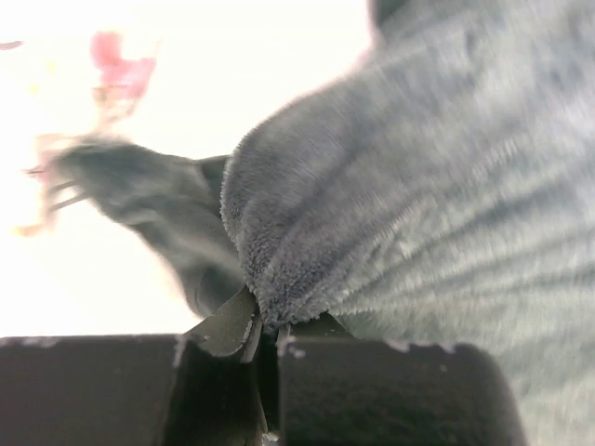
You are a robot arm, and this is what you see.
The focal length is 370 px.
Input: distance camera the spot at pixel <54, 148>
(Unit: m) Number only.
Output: 0.200
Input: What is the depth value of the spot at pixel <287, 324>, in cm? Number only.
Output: 8.4
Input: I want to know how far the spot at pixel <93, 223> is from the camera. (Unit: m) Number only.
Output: 0.252
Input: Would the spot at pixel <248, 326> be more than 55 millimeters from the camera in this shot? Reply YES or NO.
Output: YES.
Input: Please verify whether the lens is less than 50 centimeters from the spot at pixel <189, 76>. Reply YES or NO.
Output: YES.
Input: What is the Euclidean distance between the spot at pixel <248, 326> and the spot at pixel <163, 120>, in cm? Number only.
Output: 23.3
